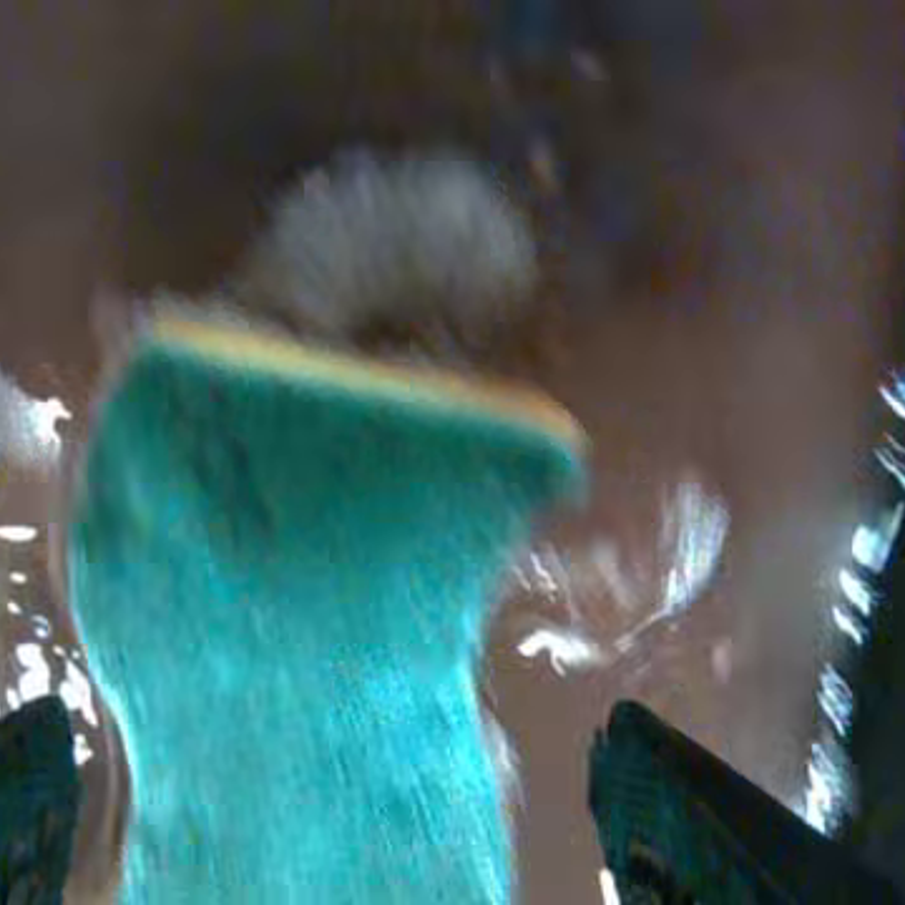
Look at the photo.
Up-down offset from the TCP line to the sponge at <315, 491>, per the wrist camera?
0.8 centimeters up.

